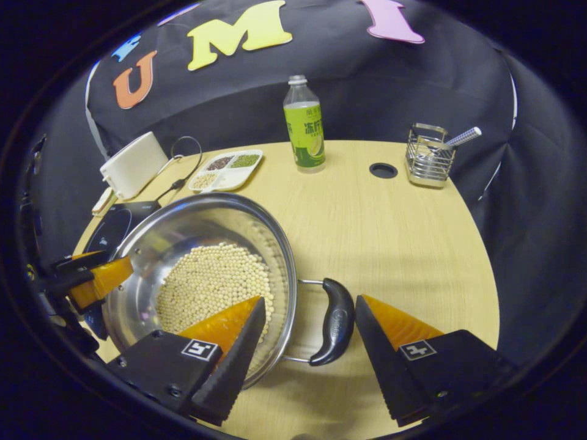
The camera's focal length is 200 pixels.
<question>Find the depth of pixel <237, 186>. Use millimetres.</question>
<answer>Estimated at 377 mm.</answer>
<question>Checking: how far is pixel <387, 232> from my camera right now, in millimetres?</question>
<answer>248 mm from the camera.</answer>
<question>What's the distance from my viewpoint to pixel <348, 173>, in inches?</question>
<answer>14.1 in, roughly.</answer>
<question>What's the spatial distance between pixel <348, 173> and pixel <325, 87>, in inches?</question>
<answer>My estimate is 13.1 in.</answer>
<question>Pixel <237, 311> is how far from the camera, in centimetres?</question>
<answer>11.6 cm from the camera.</answer>
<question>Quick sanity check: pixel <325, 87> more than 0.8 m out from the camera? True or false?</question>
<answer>False.</answer>
